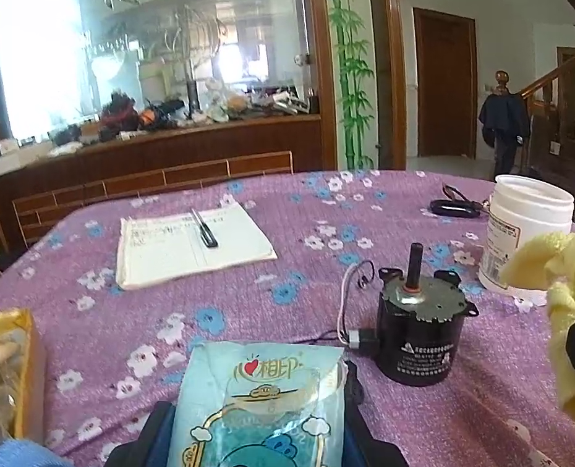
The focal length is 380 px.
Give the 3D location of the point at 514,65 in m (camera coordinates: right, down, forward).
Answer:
(3.127, -2.496, 4.236)

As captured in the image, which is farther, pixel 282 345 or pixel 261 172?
pixel 261 172

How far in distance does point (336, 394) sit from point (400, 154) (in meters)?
1.316

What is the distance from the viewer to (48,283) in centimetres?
38.1

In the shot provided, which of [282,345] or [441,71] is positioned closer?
[282,345]

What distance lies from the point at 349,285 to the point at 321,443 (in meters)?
0.262

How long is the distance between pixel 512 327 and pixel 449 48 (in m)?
5.227

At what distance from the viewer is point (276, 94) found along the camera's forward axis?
122.3 centimetres

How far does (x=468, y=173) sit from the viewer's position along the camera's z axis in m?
4.089

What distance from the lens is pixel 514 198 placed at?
0.295 meters

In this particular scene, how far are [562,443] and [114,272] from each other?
453 mm

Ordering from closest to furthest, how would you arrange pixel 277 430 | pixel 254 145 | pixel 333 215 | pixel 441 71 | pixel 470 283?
pixel 277 430 < pixel 470 283 < pixel 333 215 < pixel 254 145 < pixel 441 71

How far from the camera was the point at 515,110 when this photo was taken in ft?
8.707

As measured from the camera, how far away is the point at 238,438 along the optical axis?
0.306ft

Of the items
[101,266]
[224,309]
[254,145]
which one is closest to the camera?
[224,309]

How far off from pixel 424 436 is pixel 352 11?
1.405 metres

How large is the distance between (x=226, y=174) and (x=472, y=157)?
4.657 metres

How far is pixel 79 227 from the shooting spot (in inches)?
21.80

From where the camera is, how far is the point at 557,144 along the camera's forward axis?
9.456ft

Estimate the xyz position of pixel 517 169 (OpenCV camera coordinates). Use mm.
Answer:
(2179, -710, 3130)

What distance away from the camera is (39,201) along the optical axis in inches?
44.22

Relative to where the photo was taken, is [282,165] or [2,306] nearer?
[2,306]

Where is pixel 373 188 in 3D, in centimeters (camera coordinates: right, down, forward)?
(14.5, -7.9, 63.5)
